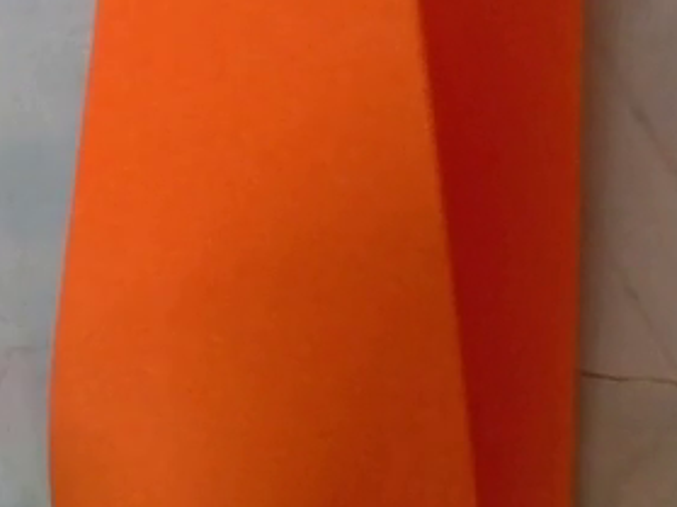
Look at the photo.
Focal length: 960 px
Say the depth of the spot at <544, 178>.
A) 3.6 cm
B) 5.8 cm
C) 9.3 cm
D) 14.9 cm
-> C)
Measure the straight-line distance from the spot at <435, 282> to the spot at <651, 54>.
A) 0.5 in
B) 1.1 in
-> B)
